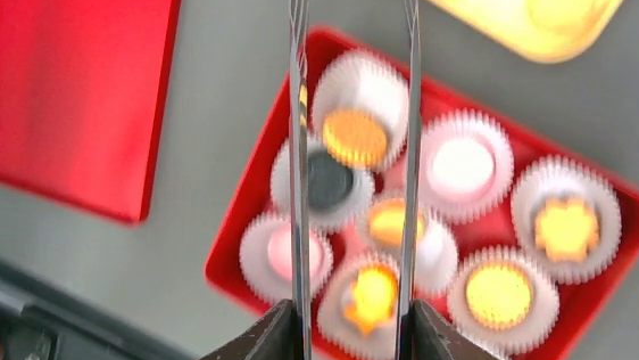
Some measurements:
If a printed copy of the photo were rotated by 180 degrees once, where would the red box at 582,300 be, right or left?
Left
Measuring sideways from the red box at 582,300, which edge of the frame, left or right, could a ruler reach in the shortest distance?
Right
